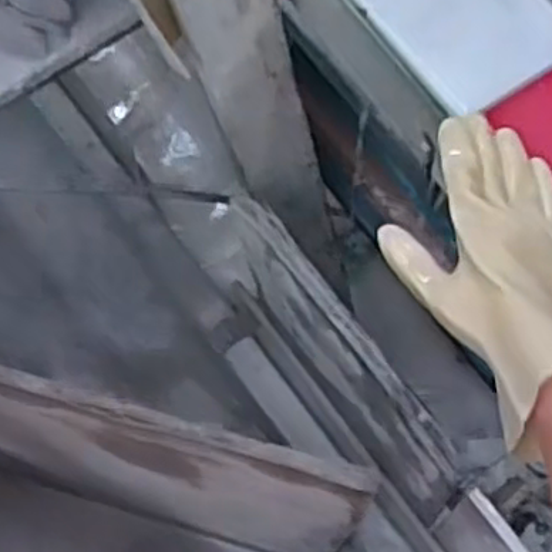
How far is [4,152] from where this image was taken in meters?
1.42

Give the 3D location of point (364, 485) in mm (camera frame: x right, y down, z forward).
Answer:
(67, 158, 653)

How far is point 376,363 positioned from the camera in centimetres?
70.2

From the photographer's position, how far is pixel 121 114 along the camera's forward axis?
1528 mm

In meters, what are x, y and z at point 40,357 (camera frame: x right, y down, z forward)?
(-0.358, 0.127, 1.338)

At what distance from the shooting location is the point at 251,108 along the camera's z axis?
28.47 inches

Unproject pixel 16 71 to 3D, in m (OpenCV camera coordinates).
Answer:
(-0.192, -0.147, 0.682)

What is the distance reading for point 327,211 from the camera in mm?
901

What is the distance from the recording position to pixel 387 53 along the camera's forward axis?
24.36 inches

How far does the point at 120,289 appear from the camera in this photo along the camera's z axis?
134.7 cm

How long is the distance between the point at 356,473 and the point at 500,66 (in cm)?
29.7

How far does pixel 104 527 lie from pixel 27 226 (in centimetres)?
52.2

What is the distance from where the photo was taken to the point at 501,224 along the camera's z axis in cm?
50.8

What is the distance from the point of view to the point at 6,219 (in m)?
1.46
